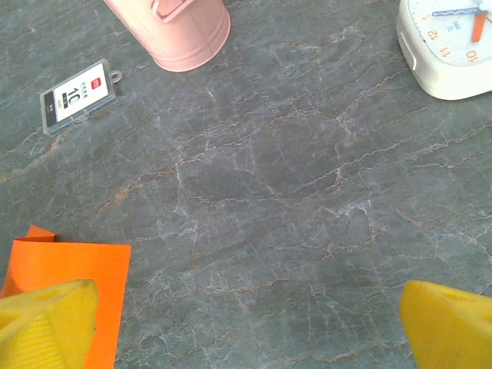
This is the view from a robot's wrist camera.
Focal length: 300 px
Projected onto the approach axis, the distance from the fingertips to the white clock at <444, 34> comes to sixteen centimetres.
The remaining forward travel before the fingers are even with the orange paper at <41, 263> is thirteen centimetres.
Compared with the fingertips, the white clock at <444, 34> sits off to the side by thirteen centimetres to the right.
